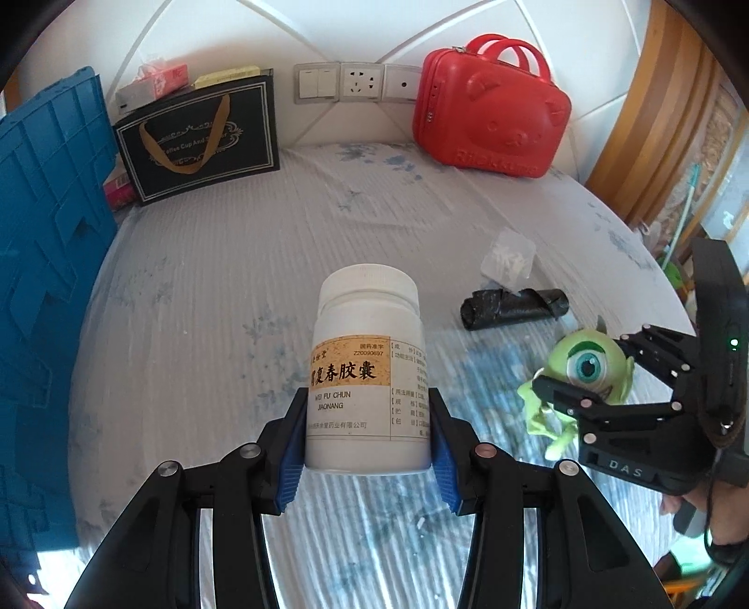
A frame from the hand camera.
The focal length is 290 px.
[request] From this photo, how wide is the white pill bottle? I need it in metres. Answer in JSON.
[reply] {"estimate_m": 0.041}
